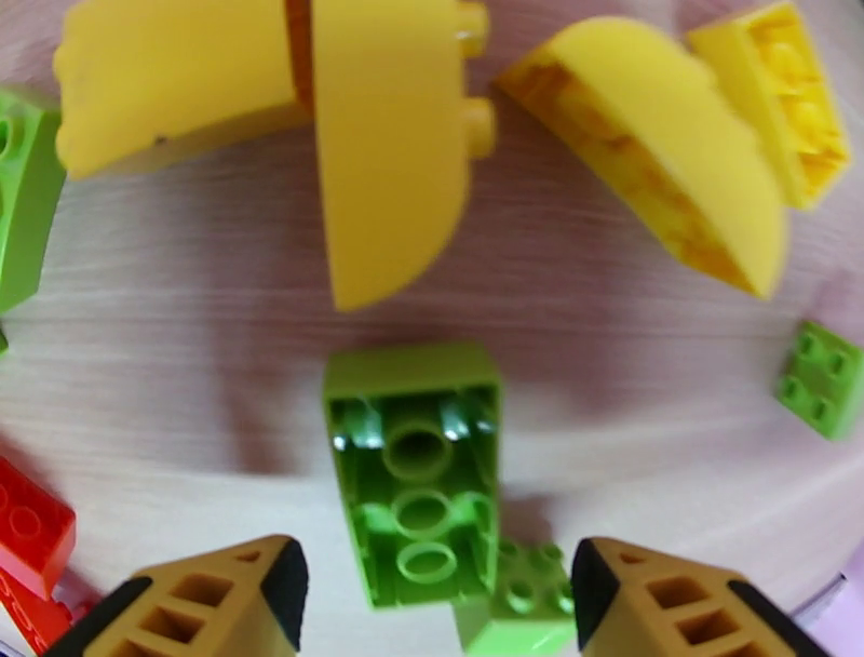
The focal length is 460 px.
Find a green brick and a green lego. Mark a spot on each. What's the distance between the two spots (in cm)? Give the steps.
Green brick: at (529, 619), depth ≈ 9.7 cm
Green lego: at (412, 414), depth ≈ 8.1 cm
Difference in the image plane ≈ 6.4 cm
Depth difference = 9.7 - 8.1 = 1.6 cm
Total distance = √(difference in the image plane² + depth difference²) = √(6.4² + 1.6²) = 6.6 cm
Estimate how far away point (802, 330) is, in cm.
11.5
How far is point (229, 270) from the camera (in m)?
0.087
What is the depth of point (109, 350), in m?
0.088
